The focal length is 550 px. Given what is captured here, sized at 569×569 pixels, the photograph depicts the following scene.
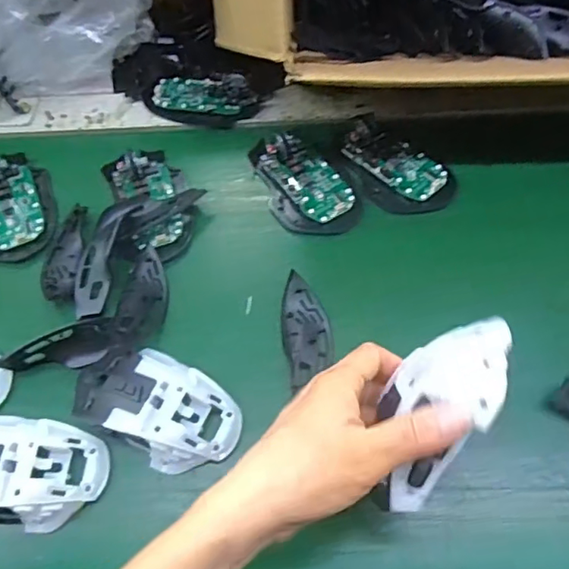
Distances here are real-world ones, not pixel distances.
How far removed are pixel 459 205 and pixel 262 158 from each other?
0.173m

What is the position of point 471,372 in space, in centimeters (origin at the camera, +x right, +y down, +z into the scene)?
(9.3, 4.4, 27.6)

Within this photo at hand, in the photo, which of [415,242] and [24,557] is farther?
[415,242]

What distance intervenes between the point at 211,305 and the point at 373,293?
131 millimetres

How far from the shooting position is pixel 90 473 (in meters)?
0.358

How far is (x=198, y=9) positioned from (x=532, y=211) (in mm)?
376

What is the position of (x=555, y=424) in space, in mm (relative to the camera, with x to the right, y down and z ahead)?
(181, 94, 370)

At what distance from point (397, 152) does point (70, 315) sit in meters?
0.304

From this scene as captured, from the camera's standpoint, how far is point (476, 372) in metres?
0.275

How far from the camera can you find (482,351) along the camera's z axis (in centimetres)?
28.0

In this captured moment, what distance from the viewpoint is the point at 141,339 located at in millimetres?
399

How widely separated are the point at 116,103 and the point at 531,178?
392 mm

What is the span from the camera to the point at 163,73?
55.0 centimetres

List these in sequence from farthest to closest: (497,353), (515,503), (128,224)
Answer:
(128,224)
(515,503)
(497,353)

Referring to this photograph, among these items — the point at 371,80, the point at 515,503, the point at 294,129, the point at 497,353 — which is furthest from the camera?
the point at 294,129

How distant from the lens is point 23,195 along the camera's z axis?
1.600ft

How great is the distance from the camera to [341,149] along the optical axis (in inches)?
19.27

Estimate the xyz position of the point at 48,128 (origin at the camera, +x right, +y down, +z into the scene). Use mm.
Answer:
(-228, -151, 536)

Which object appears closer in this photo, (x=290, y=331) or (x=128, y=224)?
(x=290, y=331)

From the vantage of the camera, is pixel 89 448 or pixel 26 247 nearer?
pixel 89 448

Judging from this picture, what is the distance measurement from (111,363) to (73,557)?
12.4cm

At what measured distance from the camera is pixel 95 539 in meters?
0.352

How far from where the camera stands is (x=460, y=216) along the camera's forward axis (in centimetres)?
45.7
